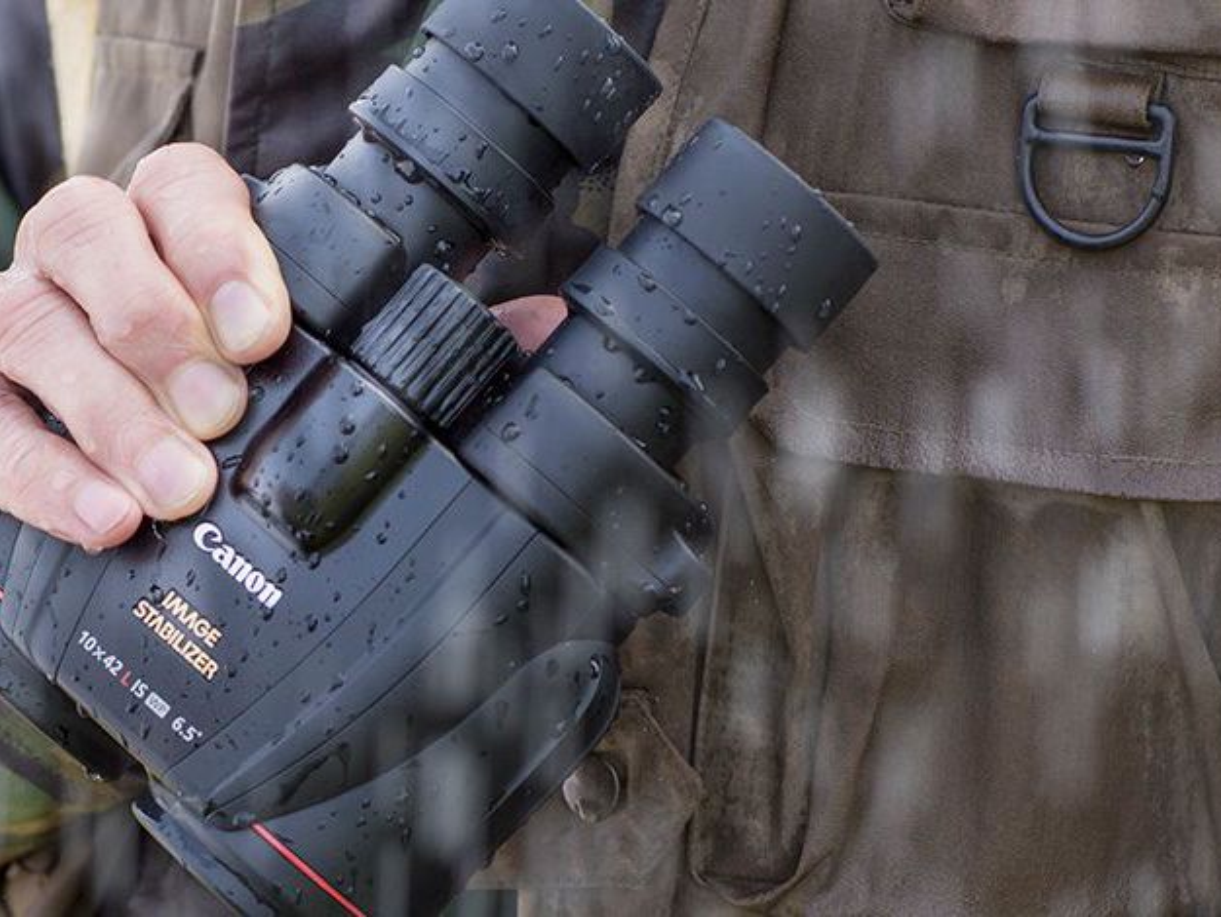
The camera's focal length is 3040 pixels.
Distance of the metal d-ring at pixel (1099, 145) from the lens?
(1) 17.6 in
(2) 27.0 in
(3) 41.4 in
2

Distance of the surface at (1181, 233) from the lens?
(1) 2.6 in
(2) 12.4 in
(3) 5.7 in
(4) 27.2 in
4

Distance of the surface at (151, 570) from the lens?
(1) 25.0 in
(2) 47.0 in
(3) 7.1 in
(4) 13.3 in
1

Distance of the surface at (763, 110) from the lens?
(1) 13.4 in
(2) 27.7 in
2

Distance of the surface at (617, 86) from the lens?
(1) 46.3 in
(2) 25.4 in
2

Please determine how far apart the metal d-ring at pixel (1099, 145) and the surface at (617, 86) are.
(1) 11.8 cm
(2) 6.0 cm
1

